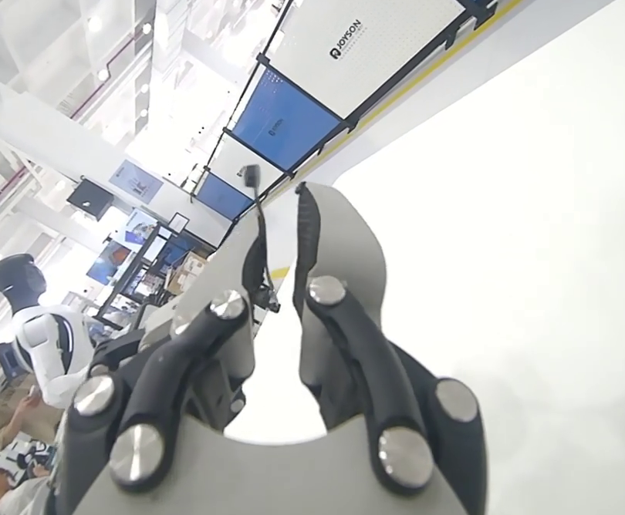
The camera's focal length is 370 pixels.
**Depth to the spot at (18, 347), please.
[a] 1.46 m [b] 0.70 m**
a

**Quick one: depth of the spot at (410, 100)?
[a] 2.20 m [b] 4.83 m**
a

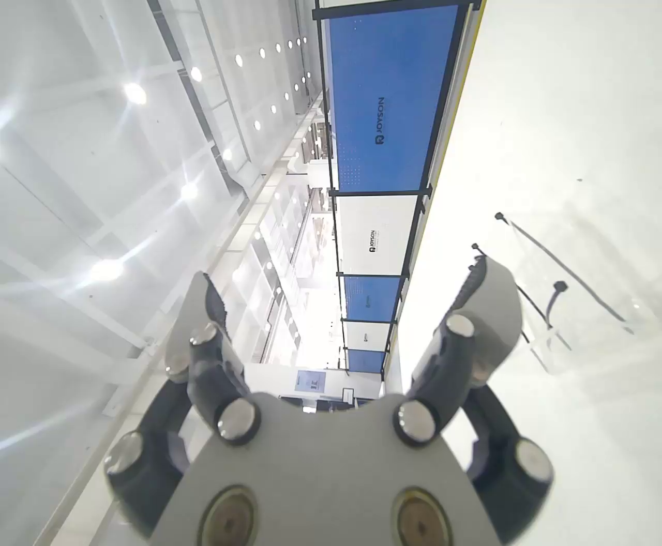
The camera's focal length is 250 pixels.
**Depth to the spot at (334, 198), please.
[a] 4.90 m [b] 2.65 m**
b

**Quick one: depth of the spot at (505, 157)?
[a] 0.25 m [b] 0.40 m**
a

